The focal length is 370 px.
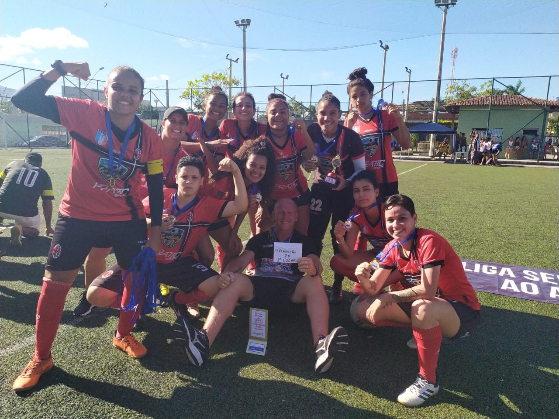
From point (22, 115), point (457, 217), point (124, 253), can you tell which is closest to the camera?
point (124, 253)

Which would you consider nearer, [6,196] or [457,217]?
[6,196]

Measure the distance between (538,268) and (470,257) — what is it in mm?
752

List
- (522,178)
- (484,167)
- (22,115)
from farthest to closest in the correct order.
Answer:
1. (22,115)
2. (484,167)
3. (522,178)

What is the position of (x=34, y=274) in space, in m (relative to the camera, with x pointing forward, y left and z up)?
(4.12, 2.76, -0.73)

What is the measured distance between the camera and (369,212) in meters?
3.38

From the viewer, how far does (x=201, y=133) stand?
4.30 metres

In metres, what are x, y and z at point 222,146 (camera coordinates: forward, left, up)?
(3.96, 0.61, 0.68)

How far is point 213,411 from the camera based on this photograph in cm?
214

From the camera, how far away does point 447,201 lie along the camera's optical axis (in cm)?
899

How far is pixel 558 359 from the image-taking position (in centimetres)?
269

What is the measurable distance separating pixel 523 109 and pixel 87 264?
82.2 ft

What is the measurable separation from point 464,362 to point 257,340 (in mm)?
1532

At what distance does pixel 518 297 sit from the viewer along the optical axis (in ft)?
12.1

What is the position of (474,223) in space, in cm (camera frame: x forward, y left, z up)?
(673, -359, -26)

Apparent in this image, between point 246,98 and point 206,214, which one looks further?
point 246,98

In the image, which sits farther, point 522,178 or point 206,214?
point 522,178

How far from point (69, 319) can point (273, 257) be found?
185 centimetres

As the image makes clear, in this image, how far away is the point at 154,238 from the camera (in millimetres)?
2693

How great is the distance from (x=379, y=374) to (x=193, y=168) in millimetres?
2136

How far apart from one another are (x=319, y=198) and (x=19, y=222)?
14.4 feet

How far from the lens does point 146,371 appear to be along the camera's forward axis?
253 centimetres

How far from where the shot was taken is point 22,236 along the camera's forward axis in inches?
213
